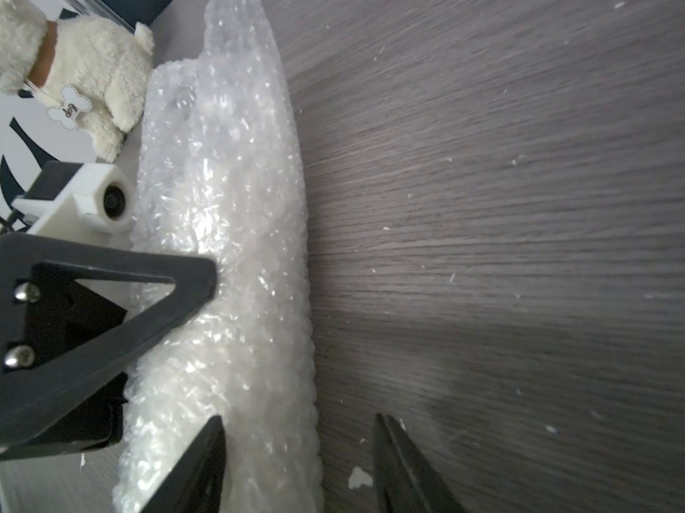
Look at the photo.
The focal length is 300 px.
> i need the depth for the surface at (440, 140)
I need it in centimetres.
14.1
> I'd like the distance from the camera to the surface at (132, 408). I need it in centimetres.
10.4
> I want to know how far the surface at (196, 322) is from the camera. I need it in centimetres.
10.9
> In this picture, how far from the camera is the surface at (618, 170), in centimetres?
10.6
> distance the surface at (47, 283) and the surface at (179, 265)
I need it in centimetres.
4.8
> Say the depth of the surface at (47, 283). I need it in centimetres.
10.1
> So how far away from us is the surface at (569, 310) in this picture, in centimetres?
10.2
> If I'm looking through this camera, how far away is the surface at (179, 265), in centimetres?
11.1
